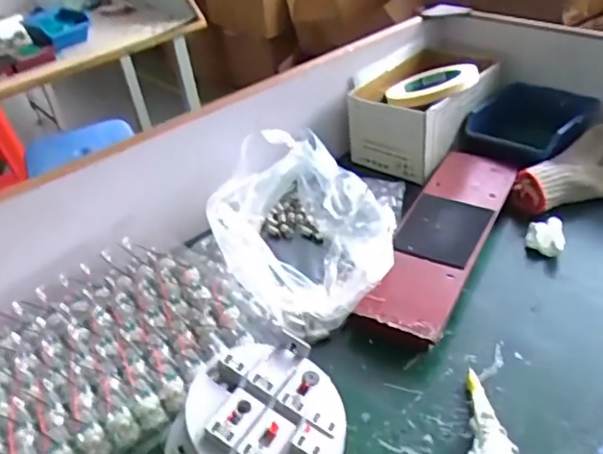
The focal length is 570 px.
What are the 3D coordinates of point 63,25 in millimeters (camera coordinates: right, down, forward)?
(-506, -429, 1204)

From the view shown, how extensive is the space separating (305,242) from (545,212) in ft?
0.862

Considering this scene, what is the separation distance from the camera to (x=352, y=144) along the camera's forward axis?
71.1 cm

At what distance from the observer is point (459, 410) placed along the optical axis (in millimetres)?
432

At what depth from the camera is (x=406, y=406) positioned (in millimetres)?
438

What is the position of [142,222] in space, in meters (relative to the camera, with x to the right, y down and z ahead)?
(-0.158, -0.004, 0.563)

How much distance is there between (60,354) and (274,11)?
2136 mm

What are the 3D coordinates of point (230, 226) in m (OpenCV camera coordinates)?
(-0.063, 0.000, 0.508)

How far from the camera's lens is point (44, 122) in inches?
103.43

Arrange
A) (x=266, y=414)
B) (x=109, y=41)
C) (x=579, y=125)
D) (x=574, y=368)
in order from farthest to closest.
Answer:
(x=109, y=41)
(x=579, y=125)
(x=574, y=368)
(x=266, y=414)

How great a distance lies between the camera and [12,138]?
6.367 feet

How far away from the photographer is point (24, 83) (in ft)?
3.571

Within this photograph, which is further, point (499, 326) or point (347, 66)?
point (347, 66)

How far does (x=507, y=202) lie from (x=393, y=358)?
0.253 m

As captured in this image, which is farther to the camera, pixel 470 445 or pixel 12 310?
pixel 12 310

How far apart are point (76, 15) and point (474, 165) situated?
3.203 ft

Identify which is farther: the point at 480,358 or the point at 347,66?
the point at 347,66

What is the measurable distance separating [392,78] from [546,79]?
0.190 meters

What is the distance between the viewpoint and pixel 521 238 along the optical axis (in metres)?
0.581

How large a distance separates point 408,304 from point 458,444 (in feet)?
0.412

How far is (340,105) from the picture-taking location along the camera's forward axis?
69.2 centimetres

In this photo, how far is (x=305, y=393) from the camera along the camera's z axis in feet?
1.240

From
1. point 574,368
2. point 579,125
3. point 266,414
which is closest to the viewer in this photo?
point 266,414
